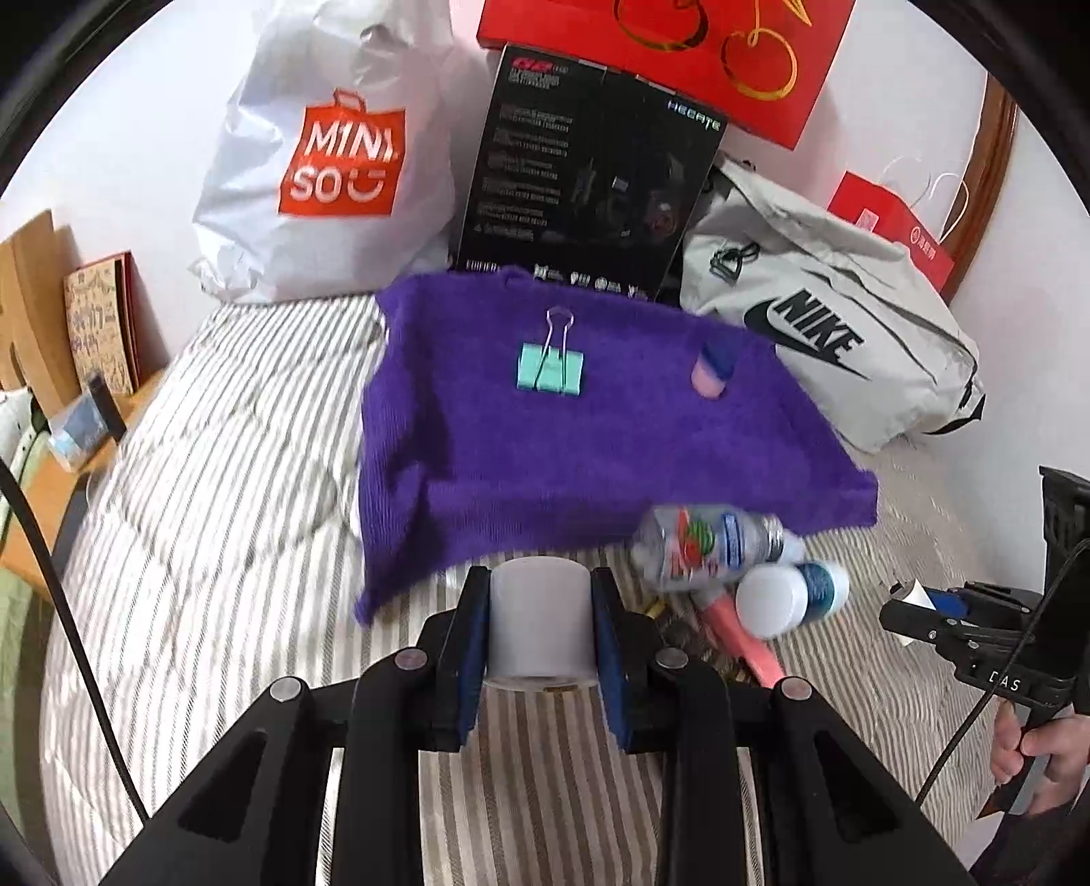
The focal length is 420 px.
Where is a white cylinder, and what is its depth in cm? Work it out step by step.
Position in the image: (539, 624)
Edges: (489, 626), (592, 621)
Size in the image = √((592 - 489)² + (626 - 621)²) = 103 px
Physical size ≈ 2.5 cm
Depth = focal length · physical size / size in the image = 420 · 2.5 / 103 = 10.2 cm
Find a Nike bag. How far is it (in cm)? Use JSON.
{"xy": [825, 334], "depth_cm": 32.0}
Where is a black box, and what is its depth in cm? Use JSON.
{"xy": [585, 178], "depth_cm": 29.8}
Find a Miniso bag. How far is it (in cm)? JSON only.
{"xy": [334, 163], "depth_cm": 19.6}
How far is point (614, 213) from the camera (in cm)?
32.8
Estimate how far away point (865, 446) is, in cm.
34.8
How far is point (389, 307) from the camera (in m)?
0.267
